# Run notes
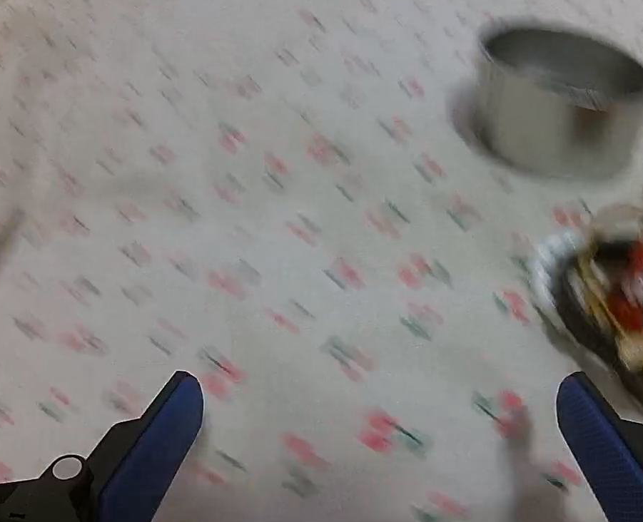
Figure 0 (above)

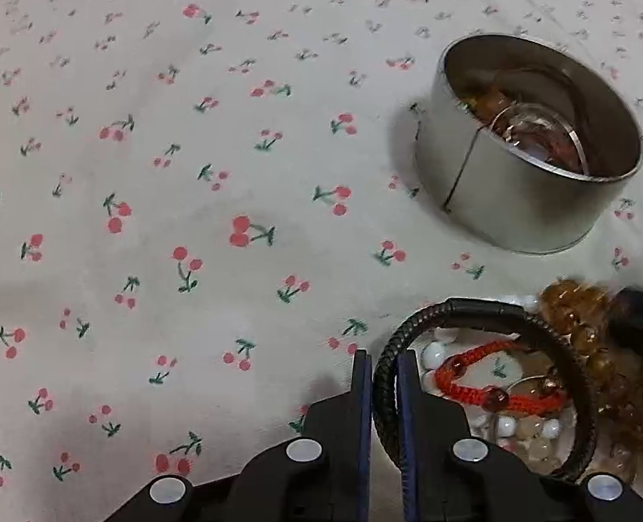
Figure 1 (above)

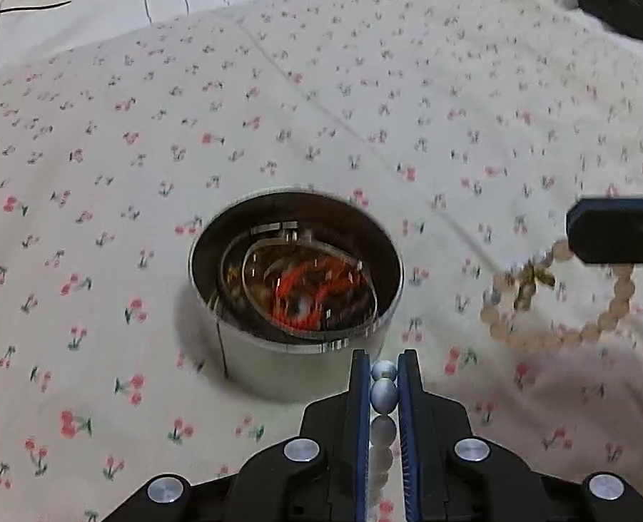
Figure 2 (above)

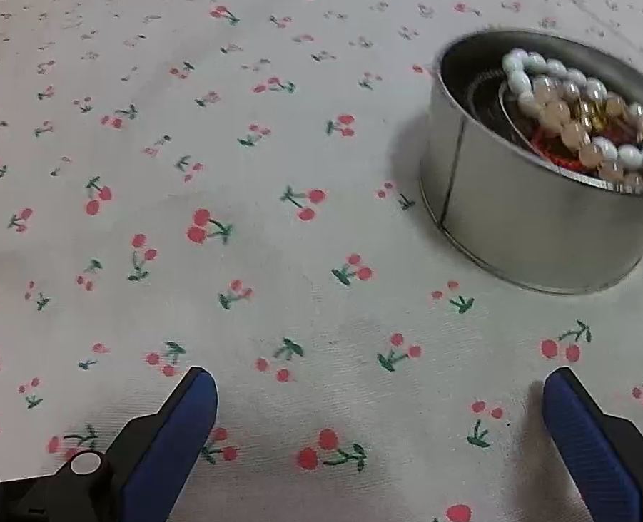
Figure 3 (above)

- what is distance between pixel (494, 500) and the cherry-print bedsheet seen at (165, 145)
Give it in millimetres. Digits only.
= 180
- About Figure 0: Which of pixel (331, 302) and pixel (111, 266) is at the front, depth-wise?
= pixel (331, 302)
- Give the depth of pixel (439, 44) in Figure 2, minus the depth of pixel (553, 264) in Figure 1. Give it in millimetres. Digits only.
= 270
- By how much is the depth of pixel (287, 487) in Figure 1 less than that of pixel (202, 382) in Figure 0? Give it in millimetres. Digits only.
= 84
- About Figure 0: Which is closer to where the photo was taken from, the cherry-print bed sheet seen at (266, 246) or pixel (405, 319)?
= pixel (405, 319)
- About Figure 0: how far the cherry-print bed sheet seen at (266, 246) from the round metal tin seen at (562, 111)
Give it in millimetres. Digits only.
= 148
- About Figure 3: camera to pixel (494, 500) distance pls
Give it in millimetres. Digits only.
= 97
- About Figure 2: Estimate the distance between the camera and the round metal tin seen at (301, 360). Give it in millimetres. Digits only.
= 173
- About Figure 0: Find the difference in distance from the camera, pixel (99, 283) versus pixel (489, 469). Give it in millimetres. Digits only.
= 85
